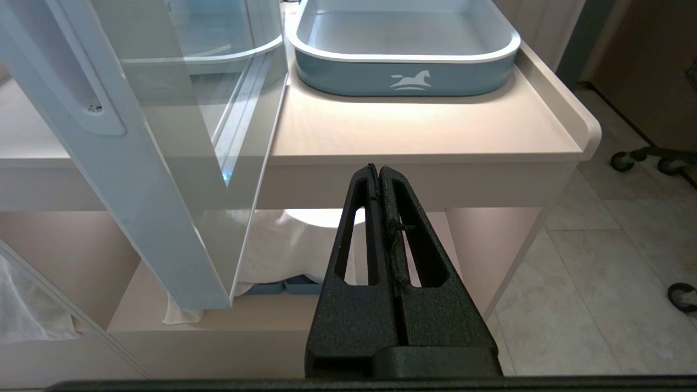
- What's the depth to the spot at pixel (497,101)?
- Around 49.6 centimeters.
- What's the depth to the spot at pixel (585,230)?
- Around 146.8 centimeters.
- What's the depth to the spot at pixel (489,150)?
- Around 42.3 centimeters.
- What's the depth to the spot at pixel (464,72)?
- Around 48.4 centimeters.
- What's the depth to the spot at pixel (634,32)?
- Around 194.5 centimeters.
